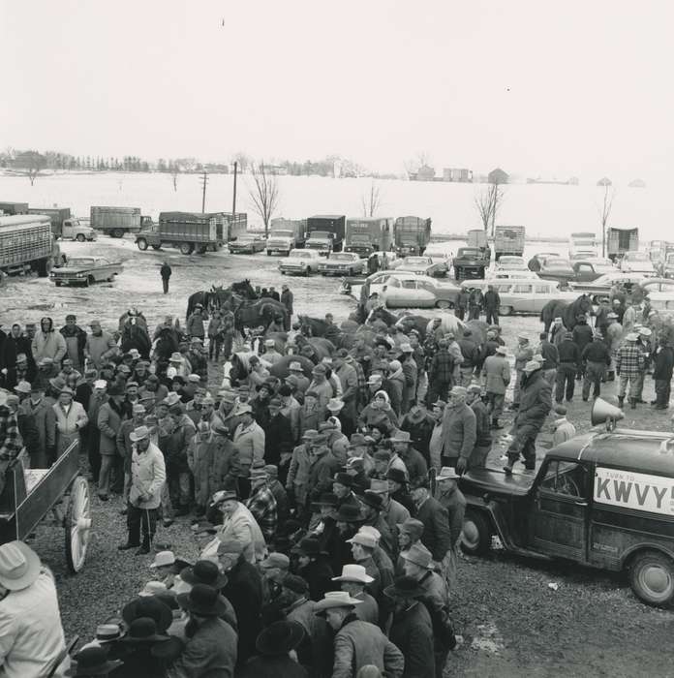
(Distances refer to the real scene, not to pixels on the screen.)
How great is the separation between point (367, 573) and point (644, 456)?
3.52 metres

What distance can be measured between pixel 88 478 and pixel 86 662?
25.7 feet

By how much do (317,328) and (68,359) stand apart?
5.88 metres

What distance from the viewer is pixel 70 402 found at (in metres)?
11.1

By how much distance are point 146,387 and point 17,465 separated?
4.75m

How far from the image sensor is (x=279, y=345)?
16.9m

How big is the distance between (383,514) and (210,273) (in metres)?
33.2

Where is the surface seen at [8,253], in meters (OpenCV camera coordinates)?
(-12.94, -3.37, 33.28)

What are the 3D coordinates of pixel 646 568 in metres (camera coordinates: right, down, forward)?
(3.11, 2.30, 8.49)

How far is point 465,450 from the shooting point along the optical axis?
1074 cm

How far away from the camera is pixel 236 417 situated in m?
10.8

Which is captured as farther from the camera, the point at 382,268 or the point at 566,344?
the point at 382,268

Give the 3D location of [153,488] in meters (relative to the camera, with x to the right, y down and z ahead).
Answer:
(-2.01, 1.64, 9.26)

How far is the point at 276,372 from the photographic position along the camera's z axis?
14.6 metres

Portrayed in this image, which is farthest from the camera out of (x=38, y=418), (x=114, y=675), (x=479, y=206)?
(x=479, y=206)

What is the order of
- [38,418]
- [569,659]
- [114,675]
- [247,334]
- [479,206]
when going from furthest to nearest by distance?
[479,206] → [247,334] → [38,418] → [569,659] → [114,675]

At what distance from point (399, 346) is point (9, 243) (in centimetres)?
2342

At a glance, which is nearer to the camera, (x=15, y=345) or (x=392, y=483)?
(x=392, y=483)

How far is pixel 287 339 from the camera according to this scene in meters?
17.8

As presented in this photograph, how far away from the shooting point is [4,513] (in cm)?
713

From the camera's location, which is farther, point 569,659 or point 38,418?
point 38,418

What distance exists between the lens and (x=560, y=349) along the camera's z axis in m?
16.8

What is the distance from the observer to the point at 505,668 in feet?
24.2
